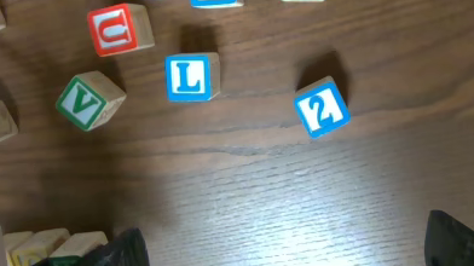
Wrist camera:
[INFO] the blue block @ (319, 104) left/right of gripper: Right
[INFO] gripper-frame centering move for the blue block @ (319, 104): 3 centimeters right / 3 centimeters down
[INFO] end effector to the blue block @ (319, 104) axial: 16 centimeters
